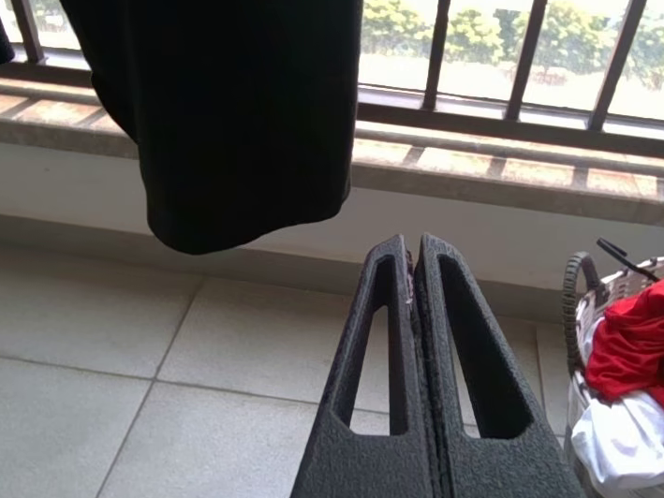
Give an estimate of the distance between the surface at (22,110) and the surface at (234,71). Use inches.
33.0 inches
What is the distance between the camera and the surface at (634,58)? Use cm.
88.9 centimeters
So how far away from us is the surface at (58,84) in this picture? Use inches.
40.4 inches
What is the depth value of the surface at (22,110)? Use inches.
39.3 inches
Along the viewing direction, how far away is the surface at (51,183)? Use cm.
105.4 centimeters
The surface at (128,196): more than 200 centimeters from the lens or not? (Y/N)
N
